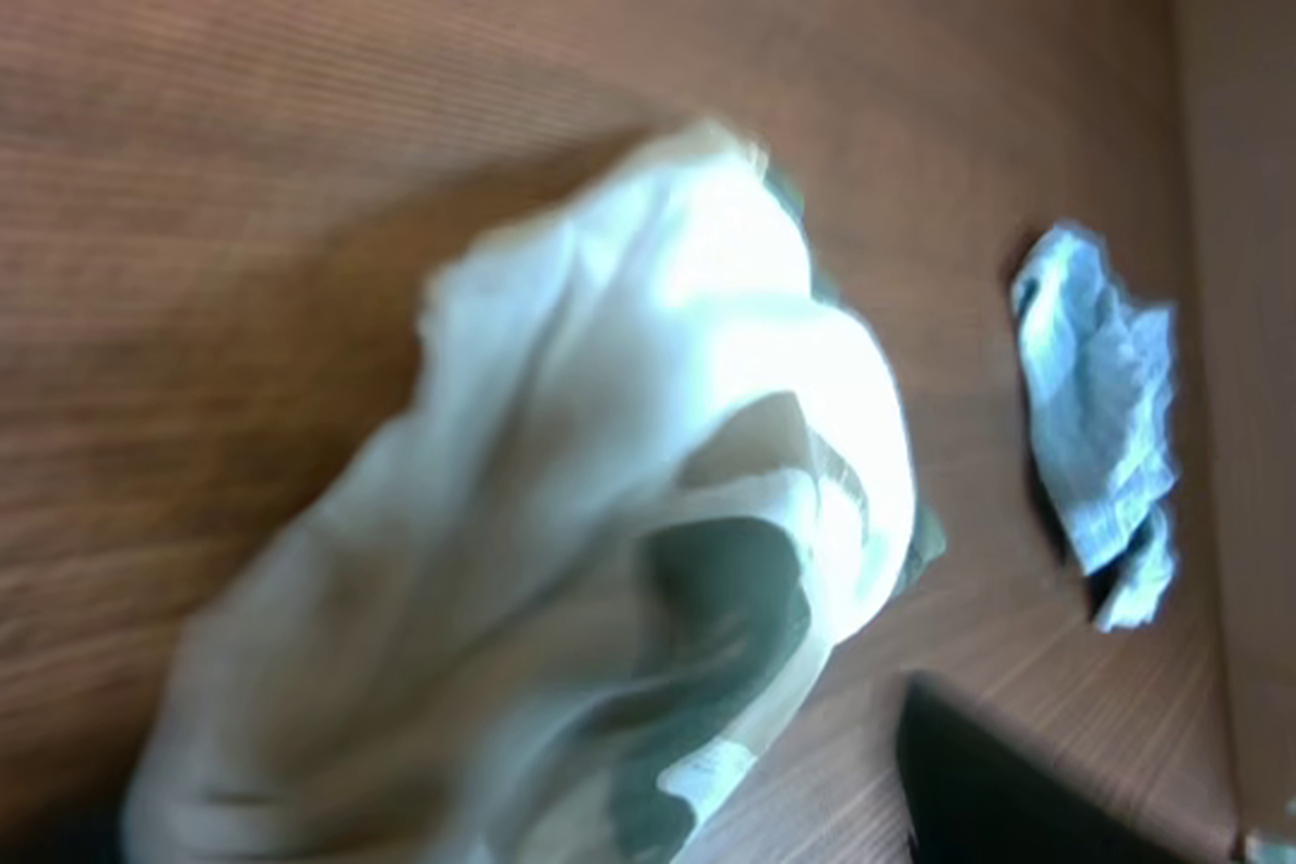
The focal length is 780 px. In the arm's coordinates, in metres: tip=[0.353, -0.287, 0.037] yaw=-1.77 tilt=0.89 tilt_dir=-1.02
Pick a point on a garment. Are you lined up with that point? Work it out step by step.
Garment: pixel (594, 529)
Spot straight below the gripper: (466, 674)
Gap right in the image ≈ 0.017 m
Gap up in the image ≈ 0.022 m
Image right, in the arm's axes = (cos(yaw), sin(yaw)) = (cos(-1.77), sin(-1.77)) = (-0.198, -0.980)
Image up, in the arm's axes = (-sin(yaw), cos(yaw)) = (0.980, -0.198)
Move = gap right × image right + gap up × image up = 0.017 × (-0.198, -0.980) + 0.022 × (0.980, -0.198) = (0.018, -0.021) m
New position = tip + move = (0.353, -0.287) + (0.018, -0.021) = (0.371, -0.308) m
Length of the move = √(0.018² + (-0.021)²) = 0.028 m
Lined up (within 0.02 m)? 0.028 ≥ 0.02, so no
